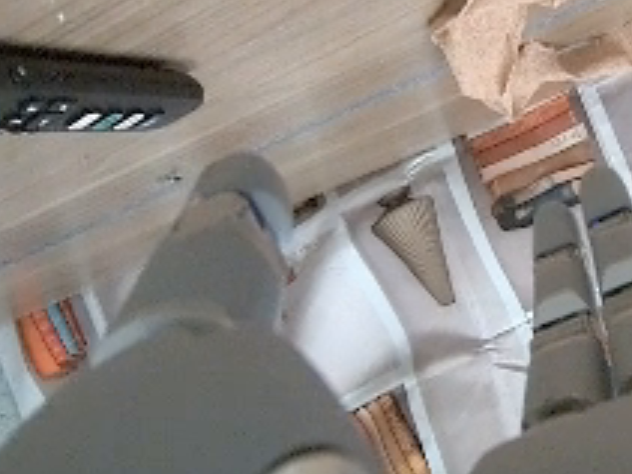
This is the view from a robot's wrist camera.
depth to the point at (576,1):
39 centimetres.
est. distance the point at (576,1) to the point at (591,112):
29 centimetres.
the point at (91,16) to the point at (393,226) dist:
52 centimetres.
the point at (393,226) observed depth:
77 centimetres.
